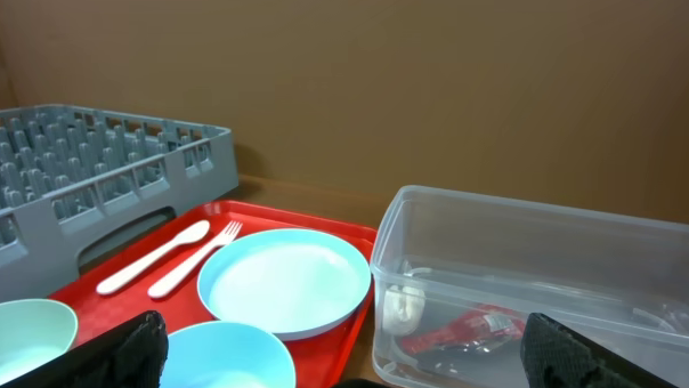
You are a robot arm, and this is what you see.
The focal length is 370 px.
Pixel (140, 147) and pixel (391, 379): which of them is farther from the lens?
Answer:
Looks like pixel (140, 147).
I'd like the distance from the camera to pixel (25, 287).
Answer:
It's about 0.362 meters away.
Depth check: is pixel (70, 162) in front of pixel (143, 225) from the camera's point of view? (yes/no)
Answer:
No.
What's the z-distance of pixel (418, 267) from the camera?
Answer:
I'd estimate 0.444 meters.
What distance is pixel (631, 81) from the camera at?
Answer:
Depth: 0.470 meters.
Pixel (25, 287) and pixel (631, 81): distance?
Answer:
Just about 0.731 meters.
